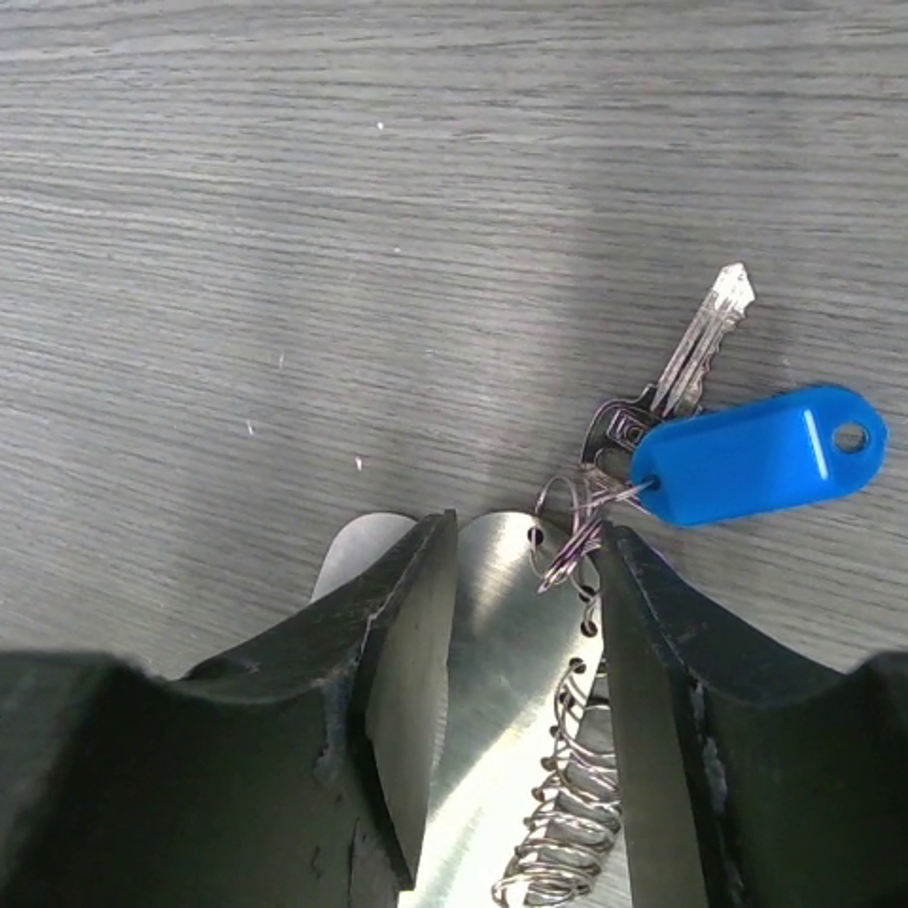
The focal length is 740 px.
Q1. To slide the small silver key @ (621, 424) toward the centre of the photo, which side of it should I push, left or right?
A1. right

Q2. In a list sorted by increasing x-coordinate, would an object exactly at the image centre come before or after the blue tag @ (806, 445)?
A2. before

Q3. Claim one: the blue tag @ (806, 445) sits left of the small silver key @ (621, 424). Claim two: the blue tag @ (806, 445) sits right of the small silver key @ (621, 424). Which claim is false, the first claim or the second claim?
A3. the first claim

